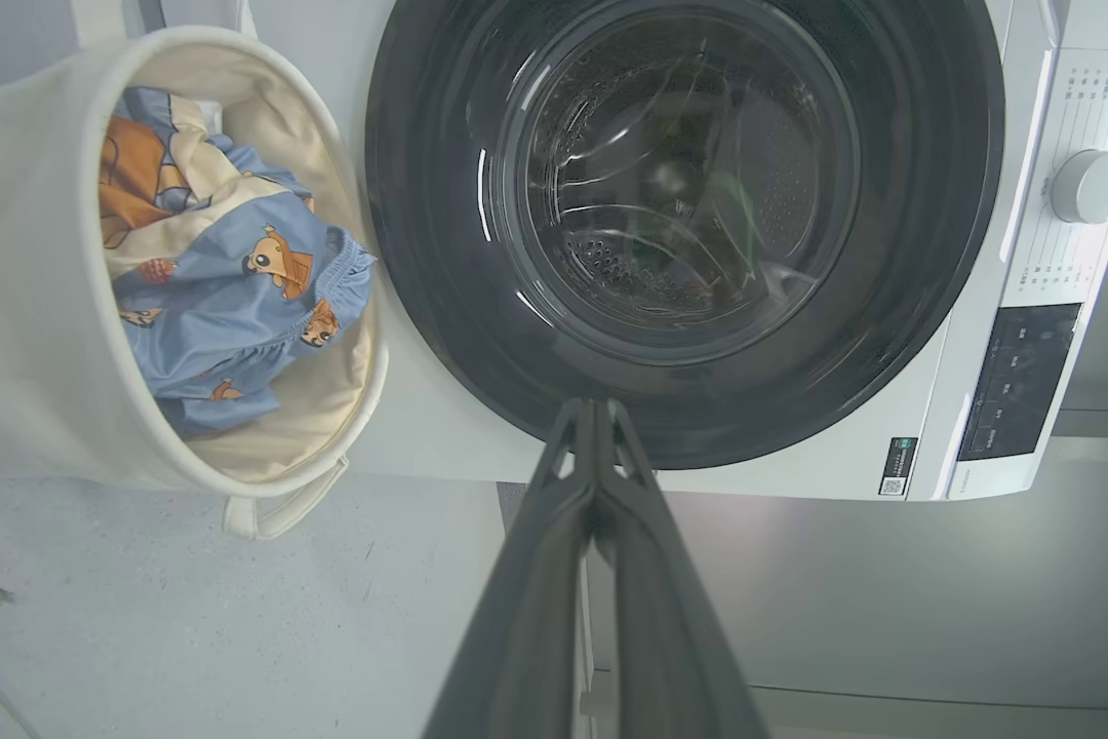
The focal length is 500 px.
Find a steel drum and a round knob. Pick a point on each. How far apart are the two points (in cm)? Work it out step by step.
Steel drum: pixel (673, 267), depth ≈ 46.6 cm
Round knob: pixel (1087, 187), depth ≈ 36.6 cm
Offset in the image plane ≈ 30.9 cm
Depth offset = 46.6 − 36.6 = 10.0 cm
Total distance = √(offset in the image plane² + depth offset²) = √(30.9² + 10.0²) = 32.5 cm
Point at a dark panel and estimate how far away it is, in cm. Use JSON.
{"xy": [1017, 381], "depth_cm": 44.3}
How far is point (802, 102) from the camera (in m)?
0.394
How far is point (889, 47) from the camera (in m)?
0.347
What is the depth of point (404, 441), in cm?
56.6
